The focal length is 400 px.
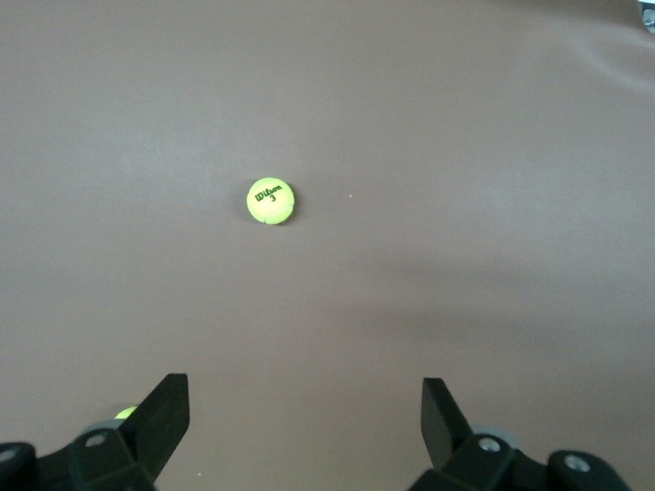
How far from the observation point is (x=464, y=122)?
0.622 m

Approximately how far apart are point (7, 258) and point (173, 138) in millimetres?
323

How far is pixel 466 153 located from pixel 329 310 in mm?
333

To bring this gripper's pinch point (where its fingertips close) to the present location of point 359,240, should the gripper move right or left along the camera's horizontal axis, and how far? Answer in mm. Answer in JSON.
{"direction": "right", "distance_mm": 57}

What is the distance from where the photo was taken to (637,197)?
0.646 meters

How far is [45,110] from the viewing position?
0.596 metres

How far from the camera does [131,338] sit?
0.638 metres

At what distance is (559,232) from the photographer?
2.124 ft

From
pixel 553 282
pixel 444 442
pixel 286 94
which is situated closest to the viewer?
pixel 444 442

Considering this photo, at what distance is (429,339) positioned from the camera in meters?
0.658

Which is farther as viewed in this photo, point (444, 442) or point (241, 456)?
point (241, 456)

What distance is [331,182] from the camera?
0.624 meters

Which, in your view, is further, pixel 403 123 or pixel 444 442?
pixel 403 123

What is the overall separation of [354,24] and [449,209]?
32.1 centimetres

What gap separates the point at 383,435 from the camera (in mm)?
673

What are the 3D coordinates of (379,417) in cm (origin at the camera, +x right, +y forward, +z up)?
(8.2, 66.9, -28.4)

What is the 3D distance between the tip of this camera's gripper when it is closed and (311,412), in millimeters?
542

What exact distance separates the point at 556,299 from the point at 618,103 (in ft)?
1.078

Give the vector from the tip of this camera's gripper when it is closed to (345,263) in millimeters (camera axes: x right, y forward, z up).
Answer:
(34, 474, 41)

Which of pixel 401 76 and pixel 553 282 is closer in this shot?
pixel 401 76

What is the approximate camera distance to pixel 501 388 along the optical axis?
0.672 meters

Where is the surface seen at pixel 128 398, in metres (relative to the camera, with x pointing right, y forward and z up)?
(-0.333, 0.649, -0.245)

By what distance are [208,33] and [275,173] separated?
0.759ft

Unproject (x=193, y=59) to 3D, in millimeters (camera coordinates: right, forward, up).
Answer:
(-207, 597, 288)

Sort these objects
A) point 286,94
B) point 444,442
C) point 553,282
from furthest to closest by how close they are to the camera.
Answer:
point 553,282 → point 286,94 → point 444,442

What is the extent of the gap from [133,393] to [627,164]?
892 millimetres

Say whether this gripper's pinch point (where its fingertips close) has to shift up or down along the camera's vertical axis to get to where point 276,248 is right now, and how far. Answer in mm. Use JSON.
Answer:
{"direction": "up", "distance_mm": 65}
